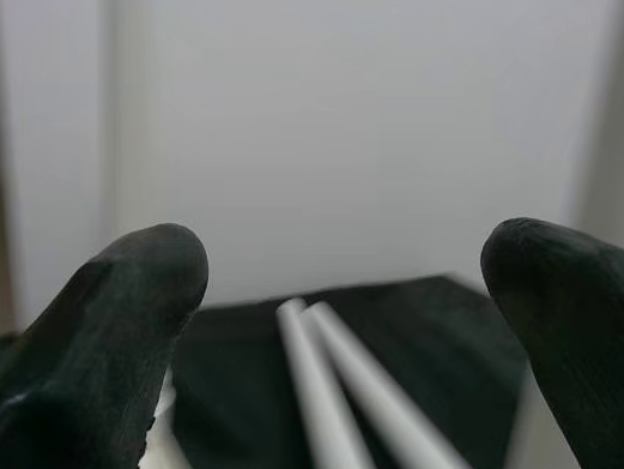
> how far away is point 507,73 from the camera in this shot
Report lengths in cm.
74.4 cm
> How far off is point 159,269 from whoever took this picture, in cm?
8.0 cm
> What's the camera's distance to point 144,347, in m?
0.071 m
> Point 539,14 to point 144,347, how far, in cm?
84.3 cm
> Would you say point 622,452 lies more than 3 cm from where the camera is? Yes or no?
yes
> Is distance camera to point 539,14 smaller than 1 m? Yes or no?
yes
